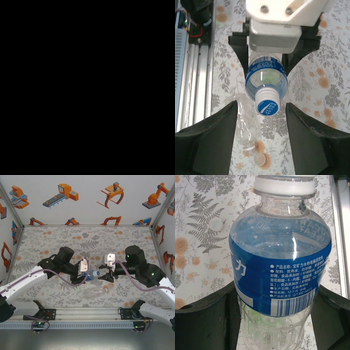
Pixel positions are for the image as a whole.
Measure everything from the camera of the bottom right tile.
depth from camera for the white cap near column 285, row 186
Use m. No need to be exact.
Approximately 0.06 m.
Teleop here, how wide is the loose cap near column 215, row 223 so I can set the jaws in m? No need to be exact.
Approximately 0.04 m.
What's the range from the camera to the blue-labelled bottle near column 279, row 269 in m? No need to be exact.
Approximately 0.07 m.
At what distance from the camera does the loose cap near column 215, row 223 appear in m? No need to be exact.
Approximately 0.34 m.
